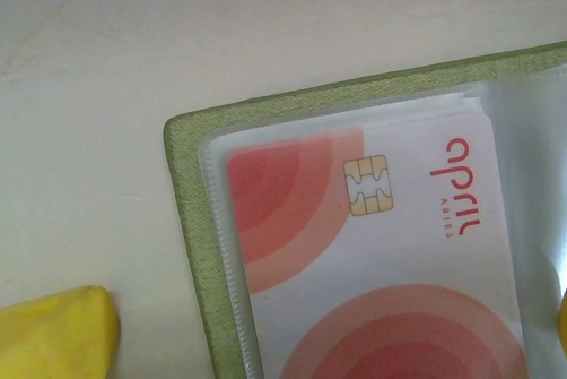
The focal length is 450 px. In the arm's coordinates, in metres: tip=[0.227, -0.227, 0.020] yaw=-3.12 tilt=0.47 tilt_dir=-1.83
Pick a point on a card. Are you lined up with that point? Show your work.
Card: at (383, 256)
Where the gripper would land: (334, 307)
Offset right in the image ~ 0.010 m
Offset up in the image ~ 0.011 m
Image right, in the arm's axes = (cos(yaw), sin(yaw)) = (cos(-3.12), sin(-3.12)) = (-1.000, -0.022)
Image up, in the arm's axes = (-sin(yaw), cos(yaw)) = (0.022, -1.000)
Move = offset right * image right + offset up * image up = 0.010 * (-1.000, -0.022) + 0.011 * (0.022, -1.000) = (-0.010, -0.011) m
New position = tip + move = (0.227, -0.227) + (-0.010, -0.011) = (0.217, -0.238) m
Distance to move = sqrt((-0.010)**2 + (-0.011)**2) = 0.015 m
Lined up (within 0.02 m)? 0.015 < 0.02, so yes
